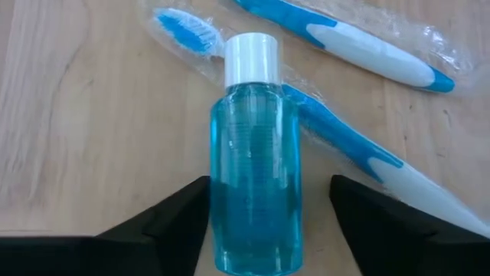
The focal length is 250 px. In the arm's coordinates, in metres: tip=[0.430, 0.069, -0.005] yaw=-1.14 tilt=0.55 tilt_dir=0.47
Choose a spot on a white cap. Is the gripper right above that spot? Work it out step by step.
White cap: at (253, 50)
Where the gripper would land: (270, 183)
Offset right in the picture ≈ -0.008 m
Offset up in the picture ≈ 0.045 m
Picture right, in the arm's axes = (cos(yaw), sin(yaw)) = (cos(-1.14), sin(-1.14)) = (0.418, -0.909)
Picture up, in the arm's axes = (-sin(yaw), cos(yaw)) = (0.909, 0.418)
Move = offset right · picture right + offset up · picture up = -0.008 · (0.418, -0.909) + 0.045 · (0.909, 0.418) = (0.038, 0.026) m
Target = tip + move = (0.430, 0.069) + (0.038, 0.026) = (0.468, 0.095) m
Distance to move = √(0.038² + 0.026²) = 0.046 m
Lined up (within 0.02 m)? 0.046 ≥ 0.02, so no
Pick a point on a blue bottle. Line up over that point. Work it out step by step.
Blue bottle: at (256, 168)
Where the gripper would land: (270, 183)
Offset right in the picture ≈ -0.007 m
Offset up in the picture ≈ 0.004 m
Picture right, in the arm's axes = (cos(yaw), sin(yaw)) = (cos(-1.14), sin(-1.14)) = (0.418, -0.909)
Picture up, in the arm's axes = (-sin(yaw), cos(yaw)) = (0.909, 0.418)
Move = offset right · picture right + offset up · picture up = -0.007 · (0.418, -0.909) + 0.004 · (0.909, 0.418) = (0.001, 0.008) m
Target = tip + move = (0.430, 0.069) + (0.001, 0.008) = (0.431, 0.077) m
Distance to move = √(0.001² + 0.008²) = 0.008 m
Lined up before moving (within 0.02 m)? 0.008 < 0.02, so yes
